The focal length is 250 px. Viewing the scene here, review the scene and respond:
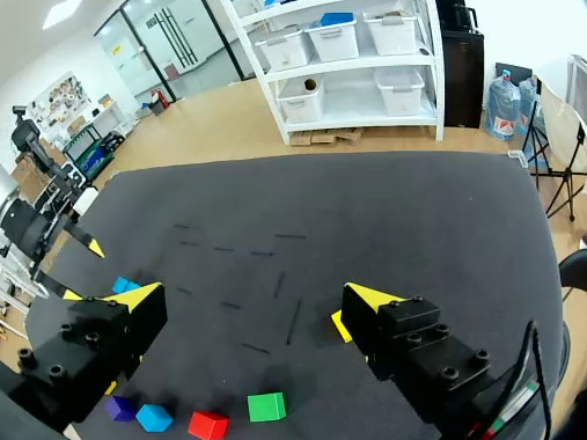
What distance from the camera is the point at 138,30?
259.3cm

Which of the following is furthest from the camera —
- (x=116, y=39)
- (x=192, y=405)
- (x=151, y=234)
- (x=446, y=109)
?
(x=116, y=39)

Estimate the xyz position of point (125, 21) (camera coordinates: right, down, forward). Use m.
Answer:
(-2.822, -3.479, 2.413)

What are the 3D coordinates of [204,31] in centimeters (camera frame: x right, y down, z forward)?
(-123.3, -278.4, 264.4)

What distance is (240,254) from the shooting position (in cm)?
35.3

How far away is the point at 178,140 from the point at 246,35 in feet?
5.91

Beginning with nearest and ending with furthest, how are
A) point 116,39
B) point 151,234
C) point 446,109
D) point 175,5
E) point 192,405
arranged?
point 192,405
point 151,234
point 446,109
point 175,5
point 116,39

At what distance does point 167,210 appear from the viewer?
18.81 inches

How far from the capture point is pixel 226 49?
280.9cm

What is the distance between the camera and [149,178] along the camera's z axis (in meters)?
0.60

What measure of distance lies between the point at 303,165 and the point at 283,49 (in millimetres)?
1177

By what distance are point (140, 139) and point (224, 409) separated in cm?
407.6

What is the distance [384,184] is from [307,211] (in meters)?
0.13

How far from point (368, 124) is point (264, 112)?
4.066 ft

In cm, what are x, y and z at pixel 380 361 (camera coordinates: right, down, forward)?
(3.1, 4.9, 7.1)

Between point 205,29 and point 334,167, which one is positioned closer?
point 334,167

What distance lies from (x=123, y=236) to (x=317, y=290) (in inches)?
18.24

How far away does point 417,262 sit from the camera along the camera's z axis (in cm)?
26.8

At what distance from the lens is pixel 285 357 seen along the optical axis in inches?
9.63

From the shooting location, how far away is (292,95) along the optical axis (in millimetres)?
1482

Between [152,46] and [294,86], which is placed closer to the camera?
[294,86]

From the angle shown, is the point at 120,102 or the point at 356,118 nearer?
the point at 356,118

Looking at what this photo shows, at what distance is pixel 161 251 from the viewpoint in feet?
1.32
